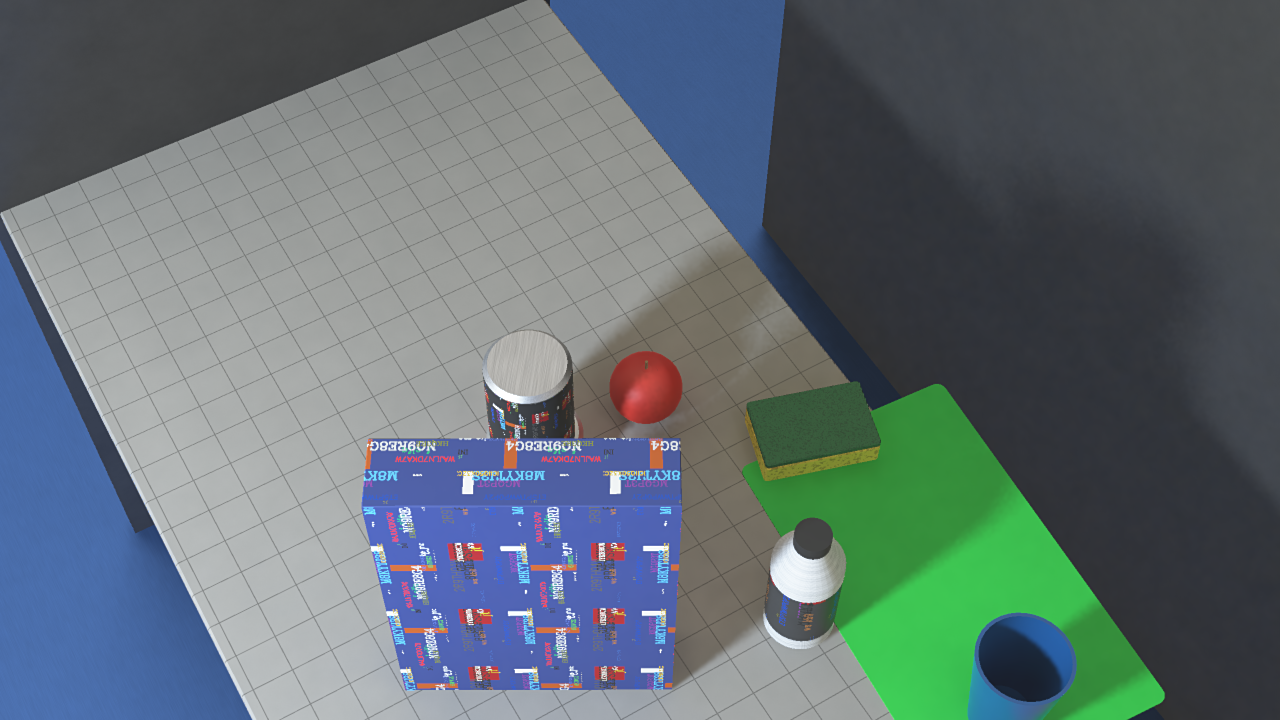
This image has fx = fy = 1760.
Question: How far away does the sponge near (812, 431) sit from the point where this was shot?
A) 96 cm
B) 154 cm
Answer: B) 154 cm

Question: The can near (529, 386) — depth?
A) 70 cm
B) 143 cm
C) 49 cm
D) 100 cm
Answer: B) 143 cm

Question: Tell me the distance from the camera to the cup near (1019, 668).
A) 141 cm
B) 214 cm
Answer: A) 141 cm

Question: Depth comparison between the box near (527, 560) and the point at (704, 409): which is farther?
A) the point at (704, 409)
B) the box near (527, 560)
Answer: A) the point at (704, 409)

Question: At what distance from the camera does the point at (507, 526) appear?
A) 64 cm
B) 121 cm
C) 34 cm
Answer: B) 121 cm

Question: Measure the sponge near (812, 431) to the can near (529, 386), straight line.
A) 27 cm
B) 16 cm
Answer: A) 27 cm

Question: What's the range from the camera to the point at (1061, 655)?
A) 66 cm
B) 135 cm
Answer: B) 135 cm

